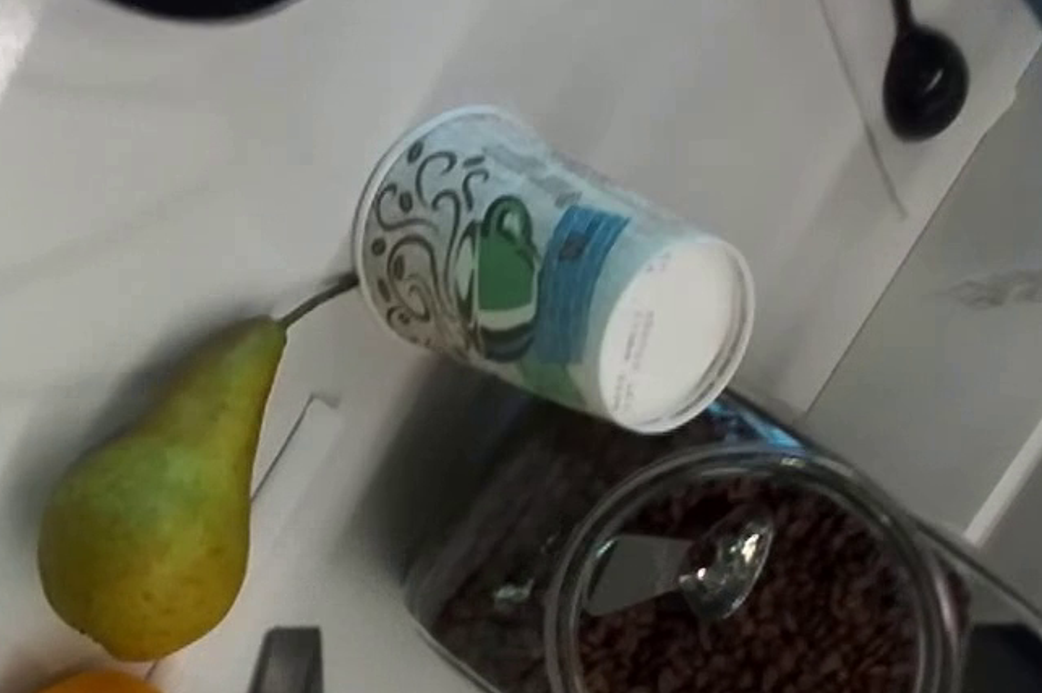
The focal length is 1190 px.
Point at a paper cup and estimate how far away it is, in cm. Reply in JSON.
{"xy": [535, 274], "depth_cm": 34.1}
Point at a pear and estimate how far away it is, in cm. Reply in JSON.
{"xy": [146, 517], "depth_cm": 34.5}
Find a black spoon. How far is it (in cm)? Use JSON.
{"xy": [924, 67], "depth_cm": 49.5}
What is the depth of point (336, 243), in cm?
39.7
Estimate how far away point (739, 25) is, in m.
0.446
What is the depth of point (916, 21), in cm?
49.4
